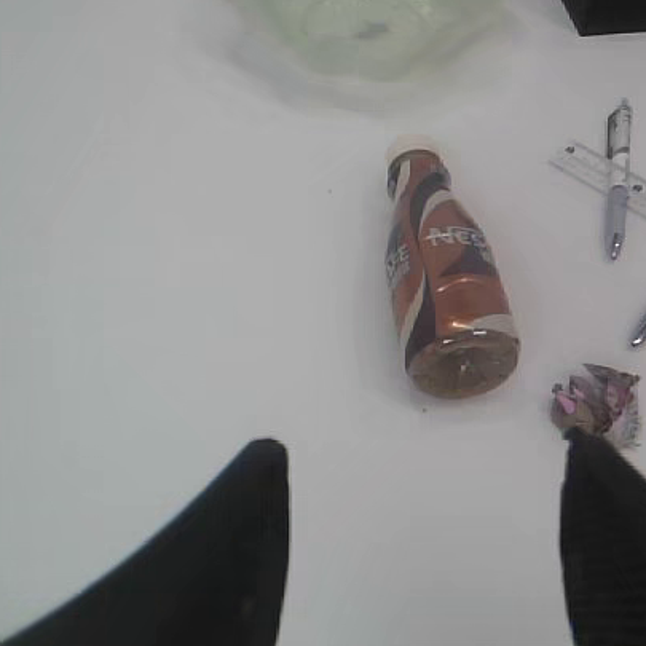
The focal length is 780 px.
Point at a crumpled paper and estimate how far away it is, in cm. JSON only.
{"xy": [597, 402], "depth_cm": 38.1}
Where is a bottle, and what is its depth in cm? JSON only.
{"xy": [442, 275], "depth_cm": 37.7}
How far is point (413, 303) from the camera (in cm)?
37.6
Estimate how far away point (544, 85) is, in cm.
56.6
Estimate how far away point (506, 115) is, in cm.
54.2
